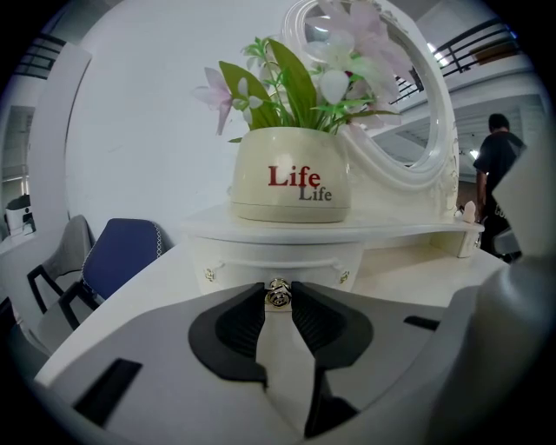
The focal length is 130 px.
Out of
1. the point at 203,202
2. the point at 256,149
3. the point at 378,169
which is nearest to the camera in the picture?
the point at 256,149

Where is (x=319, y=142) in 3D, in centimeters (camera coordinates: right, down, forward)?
(3.3, -6.0, 9.0)

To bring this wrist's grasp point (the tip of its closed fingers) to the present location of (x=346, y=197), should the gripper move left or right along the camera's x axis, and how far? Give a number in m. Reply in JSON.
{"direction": "right", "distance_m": 0.053}

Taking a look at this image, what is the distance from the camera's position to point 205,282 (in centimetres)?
11.1

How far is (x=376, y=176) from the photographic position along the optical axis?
0.21 metres

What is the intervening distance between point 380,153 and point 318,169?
204 millimetres

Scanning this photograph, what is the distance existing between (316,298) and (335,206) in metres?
0.07

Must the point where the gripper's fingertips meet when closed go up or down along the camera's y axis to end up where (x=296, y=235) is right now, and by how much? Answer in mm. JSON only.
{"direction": "up", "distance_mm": 43}

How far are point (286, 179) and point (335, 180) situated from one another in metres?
0.04

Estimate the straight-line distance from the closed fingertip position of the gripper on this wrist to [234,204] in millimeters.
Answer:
81

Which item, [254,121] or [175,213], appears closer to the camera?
[254,121]

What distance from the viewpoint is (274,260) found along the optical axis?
0.10m

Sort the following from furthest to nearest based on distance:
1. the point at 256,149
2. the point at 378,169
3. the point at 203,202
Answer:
the point at 203,202 > the point at 378,169 > the point at 256,149

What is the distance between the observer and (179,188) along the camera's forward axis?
0.24 meters

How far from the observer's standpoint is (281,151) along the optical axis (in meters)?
0.09

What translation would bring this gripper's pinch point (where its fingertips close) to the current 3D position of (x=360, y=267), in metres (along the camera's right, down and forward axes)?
(0.133, 0.024, 0.080)

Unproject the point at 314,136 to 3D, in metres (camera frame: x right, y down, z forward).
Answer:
(0.030, -0.065, 0.089)

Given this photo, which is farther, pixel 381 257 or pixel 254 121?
pixel 381 257

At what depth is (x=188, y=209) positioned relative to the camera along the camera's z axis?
0.25 meters

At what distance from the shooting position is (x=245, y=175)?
101 millimetres

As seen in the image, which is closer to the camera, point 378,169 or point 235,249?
point 235,249

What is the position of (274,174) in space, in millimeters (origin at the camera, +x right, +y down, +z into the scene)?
(-1, -34, 92)

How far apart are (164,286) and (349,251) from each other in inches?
8.74

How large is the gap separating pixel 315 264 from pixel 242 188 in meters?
0.09

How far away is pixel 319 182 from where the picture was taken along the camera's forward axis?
0.09 metres

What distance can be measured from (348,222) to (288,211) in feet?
0.21

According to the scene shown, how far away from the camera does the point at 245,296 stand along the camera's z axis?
7.6 centimetres
